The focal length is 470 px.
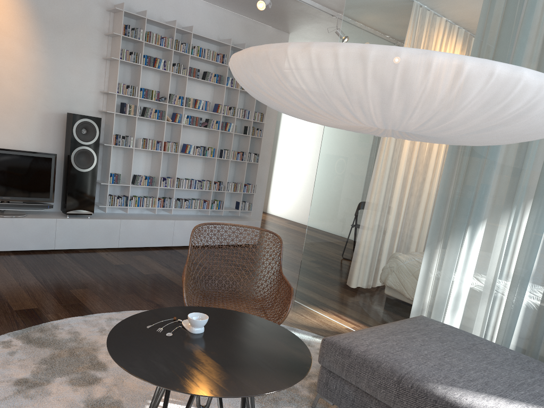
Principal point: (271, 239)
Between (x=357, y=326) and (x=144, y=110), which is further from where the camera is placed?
(x=144, y=110)

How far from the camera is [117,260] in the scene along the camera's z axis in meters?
4.61

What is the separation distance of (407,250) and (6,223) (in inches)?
137

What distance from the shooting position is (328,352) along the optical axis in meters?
2.38

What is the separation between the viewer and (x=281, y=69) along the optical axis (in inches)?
62.0

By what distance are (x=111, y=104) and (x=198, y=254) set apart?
2325 mm

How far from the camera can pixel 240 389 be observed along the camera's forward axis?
1643mm

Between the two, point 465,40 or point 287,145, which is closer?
point 465,40

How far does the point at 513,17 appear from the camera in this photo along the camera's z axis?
110 inches

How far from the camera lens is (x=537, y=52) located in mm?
2689

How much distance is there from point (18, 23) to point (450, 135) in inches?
162

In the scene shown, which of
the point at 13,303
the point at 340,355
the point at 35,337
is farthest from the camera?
the point at 13,303

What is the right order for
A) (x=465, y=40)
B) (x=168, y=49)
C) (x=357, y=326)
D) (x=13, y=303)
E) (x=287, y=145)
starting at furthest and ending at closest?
(x=287, y=145), (x=168, y=49), (x=357, y=326), (x=13, y=303), (x=465, y=40)

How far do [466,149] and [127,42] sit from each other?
3.62m

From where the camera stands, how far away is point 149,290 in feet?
12.8

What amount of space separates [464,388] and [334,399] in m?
0.64

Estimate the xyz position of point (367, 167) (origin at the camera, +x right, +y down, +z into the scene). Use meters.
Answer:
(0.73, -0.55, 3.58)

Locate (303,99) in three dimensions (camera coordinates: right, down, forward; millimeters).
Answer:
(113, -506, 1703)

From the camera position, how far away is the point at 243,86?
2.00m

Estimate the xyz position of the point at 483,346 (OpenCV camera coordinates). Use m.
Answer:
(1.14, 0.58, 2.53)

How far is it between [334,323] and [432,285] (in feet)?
3.00

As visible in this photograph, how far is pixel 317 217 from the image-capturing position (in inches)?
157
